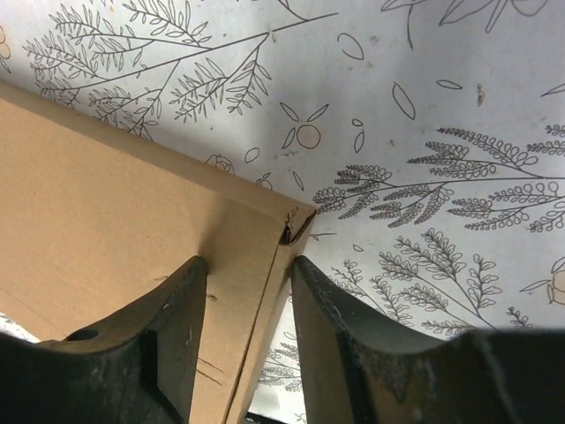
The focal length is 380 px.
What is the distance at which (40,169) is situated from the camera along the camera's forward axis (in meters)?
0.164

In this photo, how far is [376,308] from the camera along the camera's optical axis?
165mm

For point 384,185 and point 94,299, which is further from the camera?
point 94,299

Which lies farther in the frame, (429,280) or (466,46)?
(429,280)

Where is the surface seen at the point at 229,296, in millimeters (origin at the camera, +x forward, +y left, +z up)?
(149, 21, -33)

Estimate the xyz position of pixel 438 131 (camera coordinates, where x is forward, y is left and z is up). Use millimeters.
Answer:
(128, -50, 26)

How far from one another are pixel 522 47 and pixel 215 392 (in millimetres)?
176

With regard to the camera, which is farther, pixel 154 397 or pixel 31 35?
pixel 31 35

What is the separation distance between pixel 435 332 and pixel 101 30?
18.9 cm

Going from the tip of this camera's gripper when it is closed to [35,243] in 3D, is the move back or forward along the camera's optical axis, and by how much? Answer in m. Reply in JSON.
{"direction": "forward", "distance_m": 0.041}

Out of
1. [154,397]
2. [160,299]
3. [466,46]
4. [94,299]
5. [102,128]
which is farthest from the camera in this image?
[94,299]

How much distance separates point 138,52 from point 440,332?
0.556 feet

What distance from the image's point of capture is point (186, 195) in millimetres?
138

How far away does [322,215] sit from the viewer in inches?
6.14

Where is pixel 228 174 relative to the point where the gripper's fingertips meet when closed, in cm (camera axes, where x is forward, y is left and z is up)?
(1.0, 0.9, 3.6)

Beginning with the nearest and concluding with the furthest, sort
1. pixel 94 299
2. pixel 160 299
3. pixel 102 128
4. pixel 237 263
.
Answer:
1. pixel 160 299
2. pixel 237 263
3. pixel 102 128
4. pixel 94 299

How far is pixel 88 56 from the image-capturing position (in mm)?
167

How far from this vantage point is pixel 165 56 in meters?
0.152

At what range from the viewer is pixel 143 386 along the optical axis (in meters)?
0.064

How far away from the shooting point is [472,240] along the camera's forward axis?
0.138 m

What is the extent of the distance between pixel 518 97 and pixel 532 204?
1.35 inches

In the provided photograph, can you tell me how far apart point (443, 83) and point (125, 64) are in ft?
0.413

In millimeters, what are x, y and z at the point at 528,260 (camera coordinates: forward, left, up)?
(134, -82, -16)

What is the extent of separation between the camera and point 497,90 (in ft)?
0.385

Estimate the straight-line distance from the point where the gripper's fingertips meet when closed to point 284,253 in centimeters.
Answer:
2.2

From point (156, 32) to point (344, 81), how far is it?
3.09 inches

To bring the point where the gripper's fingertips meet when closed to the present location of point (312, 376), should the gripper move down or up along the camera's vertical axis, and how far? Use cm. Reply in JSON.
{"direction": "down", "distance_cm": 2.3}
